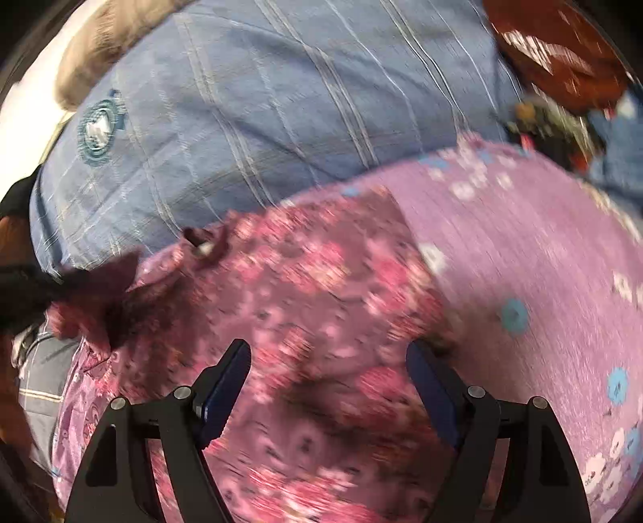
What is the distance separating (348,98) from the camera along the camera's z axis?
0.803ft

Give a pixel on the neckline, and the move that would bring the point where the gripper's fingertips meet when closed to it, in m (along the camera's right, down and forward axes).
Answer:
(205, 245), offset (-0.157, -0.074, 0.164)

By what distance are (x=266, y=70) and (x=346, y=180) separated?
186 millimetres

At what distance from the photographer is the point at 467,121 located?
10.07 inches

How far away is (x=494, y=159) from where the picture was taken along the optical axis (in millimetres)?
214

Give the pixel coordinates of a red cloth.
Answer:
(562, 51)

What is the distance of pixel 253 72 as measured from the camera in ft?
0.744

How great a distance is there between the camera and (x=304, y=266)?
21.4cm

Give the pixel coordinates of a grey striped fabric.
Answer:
[45, 382]

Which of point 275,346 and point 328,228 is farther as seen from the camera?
point 328,228

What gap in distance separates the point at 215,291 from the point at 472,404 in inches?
9.31

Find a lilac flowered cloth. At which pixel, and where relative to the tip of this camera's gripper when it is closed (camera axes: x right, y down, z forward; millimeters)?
(521, 258), offset (136, -47, 3)

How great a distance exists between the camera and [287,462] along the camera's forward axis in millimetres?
112

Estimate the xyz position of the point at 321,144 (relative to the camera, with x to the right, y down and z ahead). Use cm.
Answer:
(-0.5, -16.0, 27.5)

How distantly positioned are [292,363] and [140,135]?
0.398 metres

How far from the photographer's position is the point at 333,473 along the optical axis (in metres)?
0.101

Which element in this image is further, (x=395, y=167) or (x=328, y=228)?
(x=395, y=167)

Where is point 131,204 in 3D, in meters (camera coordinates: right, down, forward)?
(-0.324, -0.116, 0.306)

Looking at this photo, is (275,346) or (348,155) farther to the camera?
(348,155)

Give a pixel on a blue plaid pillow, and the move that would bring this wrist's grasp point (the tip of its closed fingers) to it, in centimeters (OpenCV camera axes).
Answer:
(262, 112), offset (-8.0, -23.8, 12.5)

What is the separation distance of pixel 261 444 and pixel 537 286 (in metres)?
0.202

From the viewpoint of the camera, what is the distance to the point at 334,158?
285mm
